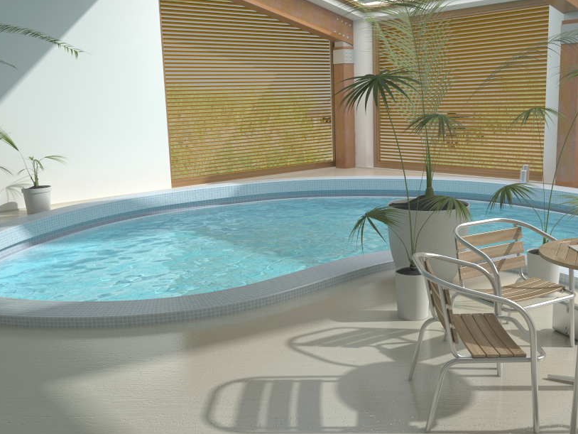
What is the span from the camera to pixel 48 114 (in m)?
9.67

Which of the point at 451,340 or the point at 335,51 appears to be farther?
the point at 335,51

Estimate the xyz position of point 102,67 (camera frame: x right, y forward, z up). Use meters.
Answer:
(-2.98, 10.12, 2.38)

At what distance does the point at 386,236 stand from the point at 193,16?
6066 mm

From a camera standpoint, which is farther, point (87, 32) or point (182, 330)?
point (87, 32)

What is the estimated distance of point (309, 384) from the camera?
341cm

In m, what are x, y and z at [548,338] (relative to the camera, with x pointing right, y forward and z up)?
(1.62, 3.91, -0.76)

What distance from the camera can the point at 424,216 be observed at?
4.80 m

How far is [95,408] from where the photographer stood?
10.6 ft

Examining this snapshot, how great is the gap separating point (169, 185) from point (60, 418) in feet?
26.9

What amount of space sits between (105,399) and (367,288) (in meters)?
2.38

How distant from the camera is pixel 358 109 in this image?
1330cm

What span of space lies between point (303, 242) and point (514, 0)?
5925 millimetres

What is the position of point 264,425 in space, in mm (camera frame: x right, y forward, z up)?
(-116, 3011, -992)

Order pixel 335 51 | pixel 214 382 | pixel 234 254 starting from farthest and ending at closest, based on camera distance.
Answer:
pixel 335 51 → pixel 234 254 → pixel 214 382

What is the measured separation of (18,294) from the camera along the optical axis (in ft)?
20.2

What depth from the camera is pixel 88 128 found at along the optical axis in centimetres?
1009

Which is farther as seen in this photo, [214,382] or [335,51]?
[335,51]

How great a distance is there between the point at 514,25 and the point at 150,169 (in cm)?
676

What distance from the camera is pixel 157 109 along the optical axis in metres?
10.8

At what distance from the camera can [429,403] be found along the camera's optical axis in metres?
3.15

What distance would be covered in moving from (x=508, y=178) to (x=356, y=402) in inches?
345

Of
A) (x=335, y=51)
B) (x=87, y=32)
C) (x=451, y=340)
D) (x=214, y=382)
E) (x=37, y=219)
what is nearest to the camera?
(x=451, y=340)
